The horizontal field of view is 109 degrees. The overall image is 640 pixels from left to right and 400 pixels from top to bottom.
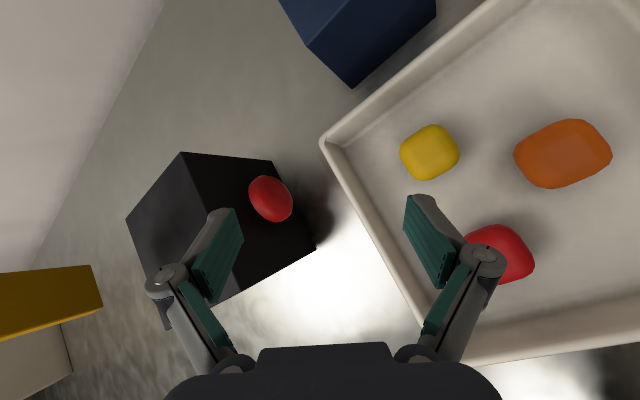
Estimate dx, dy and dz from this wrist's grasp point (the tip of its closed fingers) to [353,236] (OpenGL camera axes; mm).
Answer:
(39, -34, -142)

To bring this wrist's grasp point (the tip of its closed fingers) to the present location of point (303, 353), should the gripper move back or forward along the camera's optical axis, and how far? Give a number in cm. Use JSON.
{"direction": "back", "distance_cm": 8.0}

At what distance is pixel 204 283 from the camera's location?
3.87 inches

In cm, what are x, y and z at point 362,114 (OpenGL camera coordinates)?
(4.0, 8.1, -21.9)

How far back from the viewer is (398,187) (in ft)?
0.792

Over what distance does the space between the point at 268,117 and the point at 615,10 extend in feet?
1.061

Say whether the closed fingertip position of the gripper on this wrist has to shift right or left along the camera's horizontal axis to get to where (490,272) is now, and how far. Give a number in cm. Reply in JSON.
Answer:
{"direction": "right", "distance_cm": 5.9}

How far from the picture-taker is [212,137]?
383mm

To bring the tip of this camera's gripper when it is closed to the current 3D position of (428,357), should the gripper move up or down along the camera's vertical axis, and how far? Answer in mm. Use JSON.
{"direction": "down", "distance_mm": 30}

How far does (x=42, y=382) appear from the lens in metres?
0.772

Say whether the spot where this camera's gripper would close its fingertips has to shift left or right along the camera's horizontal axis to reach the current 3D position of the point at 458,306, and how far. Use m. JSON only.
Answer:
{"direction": "right", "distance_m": 0.042}

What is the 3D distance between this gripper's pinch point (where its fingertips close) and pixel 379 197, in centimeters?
13.3

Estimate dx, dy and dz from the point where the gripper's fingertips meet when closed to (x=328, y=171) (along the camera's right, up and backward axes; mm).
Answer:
(10, 46, -151)

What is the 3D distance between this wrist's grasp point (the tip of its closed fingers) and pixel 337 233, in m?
0.157

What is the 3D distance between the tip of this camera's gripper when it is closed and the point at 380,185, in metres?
0.134

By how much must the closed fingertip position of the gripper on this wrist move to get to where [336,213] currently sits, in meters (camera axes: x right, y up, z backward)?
(0.020, -0.006, -0.151)

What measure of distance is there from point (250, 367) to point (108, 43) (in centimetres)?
67.1

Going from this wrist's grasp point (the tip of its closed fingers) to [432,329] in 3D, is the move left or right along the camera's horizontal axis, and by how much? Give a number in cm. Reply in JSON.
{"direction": "right", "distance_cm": 3.3}

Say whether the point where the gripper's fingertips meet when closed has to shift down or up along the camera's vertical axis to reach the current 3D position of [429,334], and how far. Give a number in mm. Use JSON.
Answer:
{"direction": "down", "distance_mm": 31}

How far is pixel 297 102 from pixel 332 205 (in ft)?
0.463
